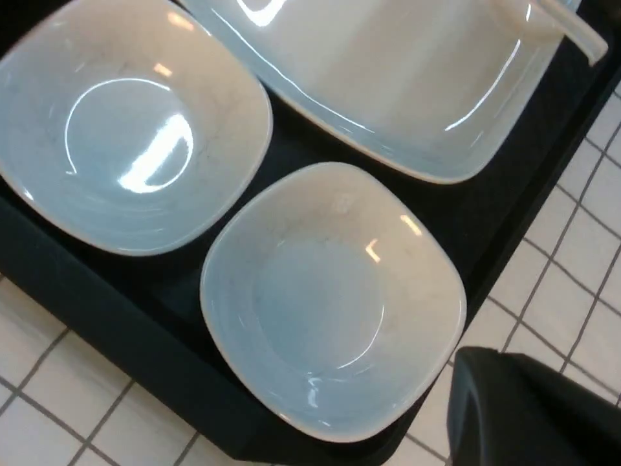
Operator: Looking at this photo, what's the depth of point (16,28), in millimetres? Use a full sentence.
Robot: From the viewpoint of this photo, point (16,28) is 289 millimetres away.
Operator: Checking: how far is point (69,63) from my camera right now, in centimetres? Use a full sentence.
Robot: Point (69,63) appears at a camera distance of 29 centimetres.
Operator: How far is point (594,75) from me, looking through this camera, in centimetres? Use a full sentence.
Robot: The distance between the lens and point (594,75) is 41 centimetres.
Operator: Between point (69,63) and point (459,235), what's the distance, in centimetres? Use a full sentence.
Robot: distance from point (69,63) to point (459,235) is roughly 23 centimetres
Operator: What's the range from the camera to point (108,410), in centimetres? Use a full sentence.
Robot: Relative to the camera, point (108,410) sits at a depth of 27 centimetres.
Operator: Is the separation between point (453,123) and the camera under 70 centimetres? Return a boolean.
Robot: True
